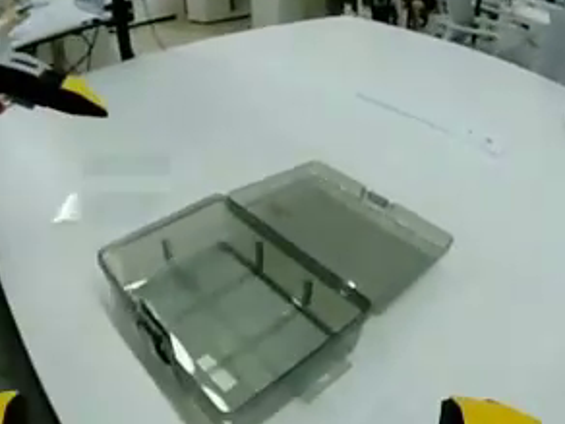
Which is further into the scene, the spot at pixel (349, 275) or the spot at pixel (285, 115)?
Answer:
the spot at pixel (285, 115)
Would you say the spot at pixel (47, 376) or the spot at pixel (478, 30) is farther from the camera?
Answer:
the spot at pixel (478, 30)
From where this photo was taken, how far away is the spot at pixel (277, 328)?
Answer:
283mm
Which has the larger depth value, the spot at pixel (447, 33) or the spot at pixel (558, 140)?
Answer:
the spot at pixel (447, 33)
